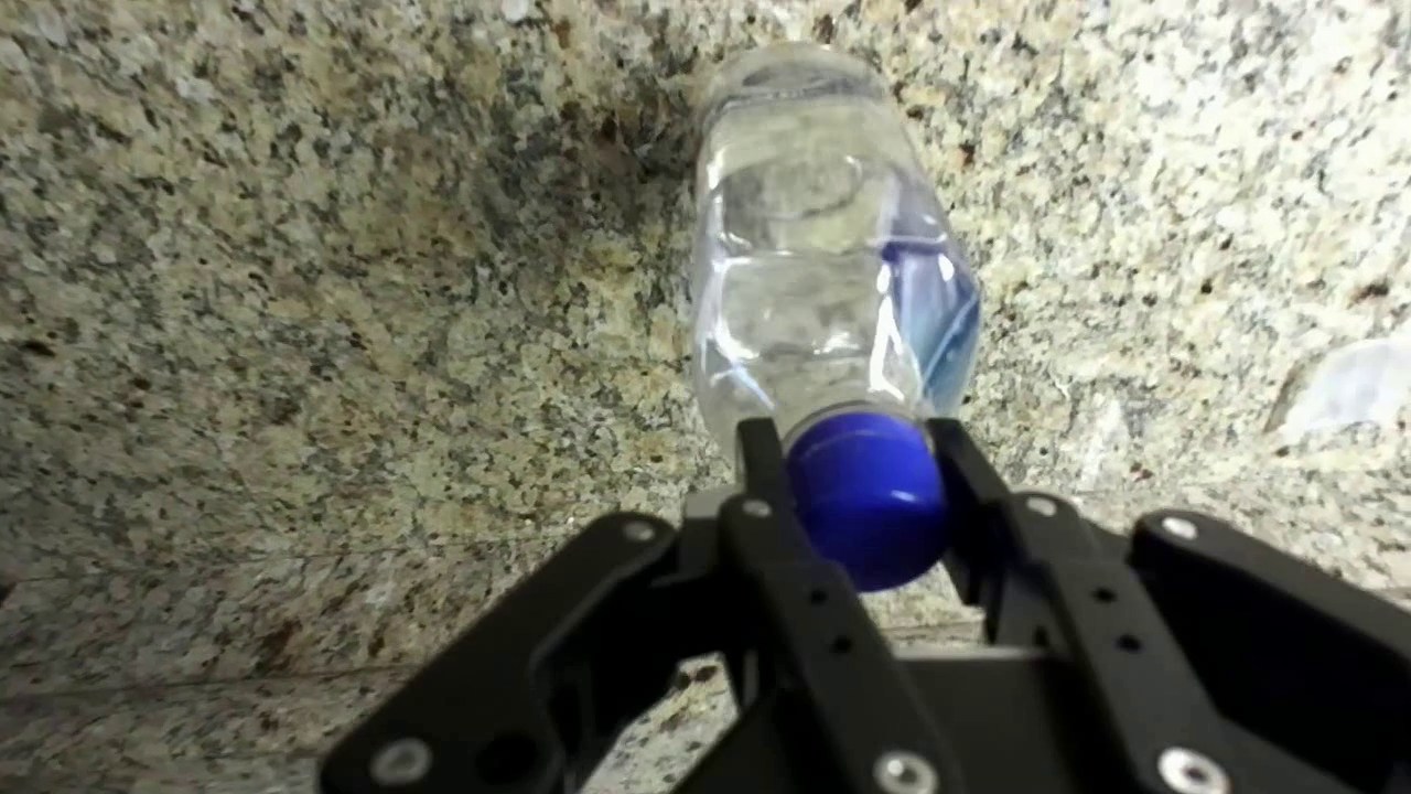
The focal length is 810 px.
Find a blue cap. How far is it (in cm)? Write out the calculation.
Location: (864, 475)
Opposite edges: (850, 412), (889, 588)
Span in pixels = sqrt((889 - 850)**2 + (588 - 412)**2) = 180 px
Actual span ~ 3.2 cm
Depth = focal length * actual span / span in pixels = 810 * 3.2 / 180 = 14.4 cm
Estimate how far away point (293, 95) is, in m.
0.298
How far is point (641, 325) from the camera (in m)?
0.372
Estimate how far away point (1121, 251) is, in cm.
35.9
